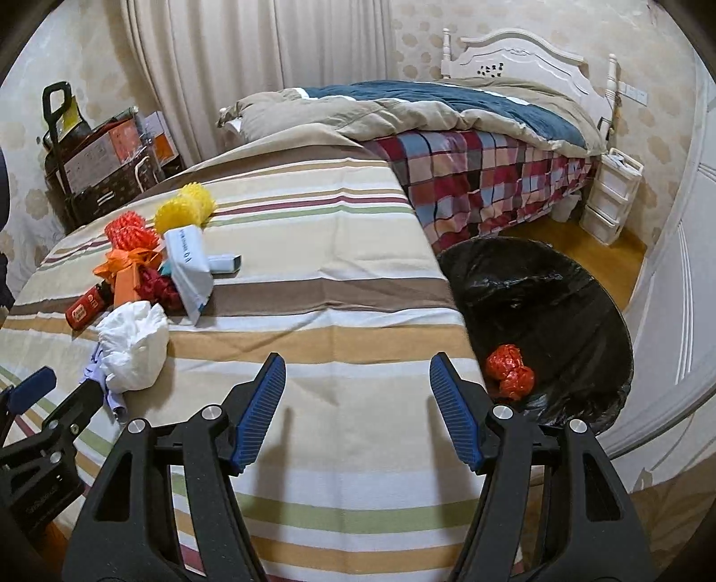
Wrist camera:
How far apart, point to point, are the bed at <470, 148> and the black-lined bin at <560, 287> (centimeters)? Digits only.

46.8

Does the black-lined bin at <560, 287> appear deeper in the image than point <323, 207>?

Yes.

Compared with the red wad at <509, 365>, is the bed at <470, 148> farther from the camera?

Yes.

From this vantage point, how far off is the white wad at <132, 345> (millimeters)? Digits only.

115

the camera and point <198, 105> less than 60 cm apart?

No.

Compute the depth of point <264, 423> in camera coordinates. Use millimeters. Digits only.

83

